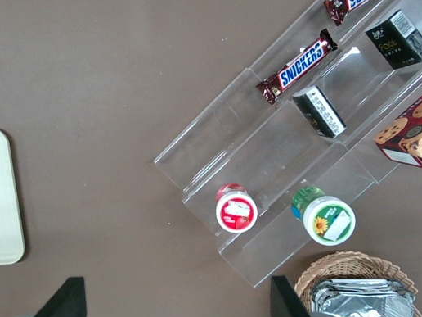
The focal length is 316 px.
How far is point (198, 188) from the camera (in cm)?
58.8
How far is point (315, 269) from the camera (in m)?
0.566
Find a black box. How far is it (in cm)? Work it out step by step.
Pixel: (400, 38)
Edge pixels: (384, 21), (416, 63)
Apparent span = √((416 − 384)² + (63 − 21)²) = 53 px
Physical span ≈ 7.2 cm
Distance from the camera = focal length × physical span / apparent span = 316 × 7.2 / 53 = 42.9 cm
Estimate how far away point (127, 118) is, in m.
0.575
